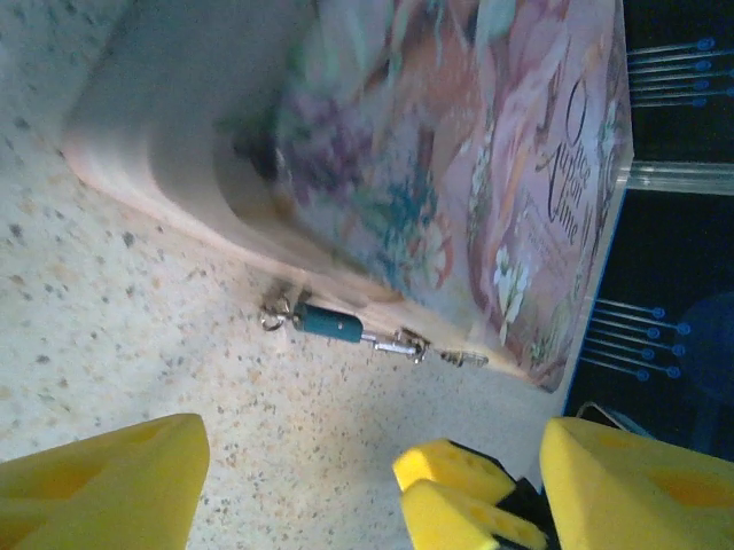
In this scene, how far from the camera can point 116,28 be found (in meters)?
0.120

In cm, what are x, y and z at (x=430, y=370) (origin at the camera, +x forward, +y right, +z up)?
(31.1, 4.4, -6.7)

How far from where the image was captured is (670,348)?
0.719 m

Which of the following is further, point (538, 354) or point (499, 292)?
point (538, 354)

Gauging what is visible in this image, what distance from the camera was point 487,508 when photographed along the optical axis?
0.630 ft

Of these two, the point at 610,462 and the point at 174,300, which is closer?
the point at 610,462

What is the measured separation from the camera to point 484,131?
4.62 inches

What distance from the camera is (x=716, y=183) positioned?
75.9 cm

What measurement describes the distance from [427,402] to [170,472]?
0.837ft

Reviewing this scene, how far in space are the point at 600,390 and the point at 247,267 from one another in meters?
0.751

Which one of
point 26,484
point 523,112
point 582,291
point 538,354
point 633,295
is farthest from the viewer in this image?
point 633,295

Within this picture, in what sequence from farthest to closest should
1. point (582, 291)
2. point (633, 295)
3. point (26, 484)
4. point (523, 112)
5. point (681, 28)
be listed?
point (633, 295) > point (681, 28) > point (582, 291) > point (523, 112) > point (26, 484)

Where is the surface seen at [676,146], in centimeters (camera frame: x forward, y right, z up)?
(75.0, 52.5, 21.8)

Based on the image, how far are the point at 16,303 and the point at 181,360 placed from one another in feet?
0.176

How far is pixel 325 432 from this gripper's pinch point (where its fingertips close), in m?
0.145

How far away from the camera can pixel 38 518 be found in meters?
0.057

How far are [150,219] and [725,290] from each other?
862 millimetres

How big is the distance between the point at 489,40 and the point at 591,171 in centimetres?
13.4

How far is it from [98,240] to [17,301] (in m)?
0.025

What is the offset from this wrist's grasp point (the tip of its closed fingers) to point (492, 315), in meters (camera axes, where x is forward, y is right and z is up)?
(0.054, 0.040, 0.021)

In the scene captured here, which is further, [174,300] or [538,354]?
[538,354]

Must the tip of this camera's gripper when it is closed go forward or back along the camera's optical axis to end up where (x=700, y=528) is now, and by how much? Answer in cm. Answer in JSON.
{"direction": "back", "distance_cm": 3.9}

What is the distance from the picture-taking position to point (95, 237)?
0.415 ft

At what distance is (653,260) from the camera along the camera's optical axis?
781 mm

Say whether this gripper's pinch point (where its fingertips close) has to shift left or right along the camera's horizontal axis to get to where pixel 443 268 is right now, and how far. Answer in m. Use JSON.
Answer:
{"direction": "right", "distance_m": 0.018}

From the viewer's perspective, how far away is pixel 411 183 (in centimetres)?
9.4

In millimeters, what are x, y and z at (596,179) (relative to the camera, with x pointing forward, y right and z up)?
(228, 118, 49)
